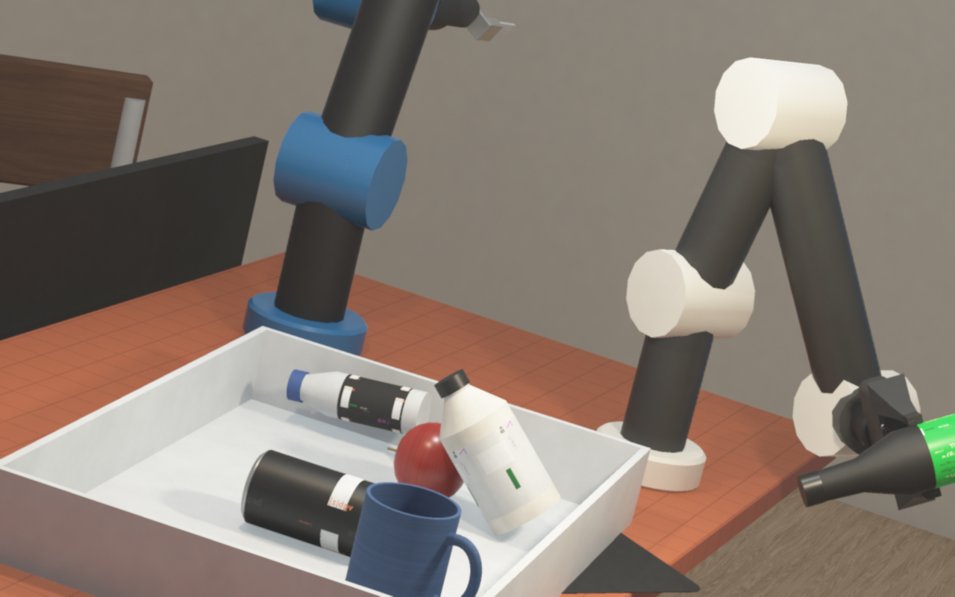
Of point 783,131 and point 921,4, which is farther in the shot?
point 921,4

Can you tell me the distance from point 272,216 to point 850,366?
3365 millimetres

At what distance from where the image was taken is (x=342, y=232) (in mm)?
3083

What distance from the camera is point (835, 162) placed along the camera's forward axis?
572.9 cm

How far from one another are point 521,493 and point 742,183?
1.345 ft

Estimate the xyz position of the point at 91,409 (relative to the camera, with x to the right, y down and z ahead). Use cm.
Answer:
(-35.9, 10.3, 276.4)

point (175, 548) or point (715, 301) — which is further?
point (715, 301)

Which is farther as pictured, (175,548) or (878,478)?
(878,478)

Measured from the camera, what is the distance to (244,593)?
2.28 m

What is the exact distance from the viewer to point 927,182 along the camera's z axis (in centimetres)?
567.1

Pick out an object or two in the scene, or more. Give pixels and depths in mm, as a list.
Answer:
- bottle (493, 455): 2637 mm

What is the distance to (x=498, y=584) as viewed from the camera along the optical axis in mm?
2337

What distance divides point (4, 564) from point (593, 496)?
0.55 meters

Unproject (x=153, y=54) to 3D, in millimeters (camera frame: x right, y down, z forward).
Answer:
(-677, -510, 6213)

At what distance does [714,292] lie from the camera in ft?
9.50

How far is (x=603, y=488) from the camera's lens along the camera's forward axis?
2644 millimetres

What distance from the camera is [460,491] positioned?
9.109 ft

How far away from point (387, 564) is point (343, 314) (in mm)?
776
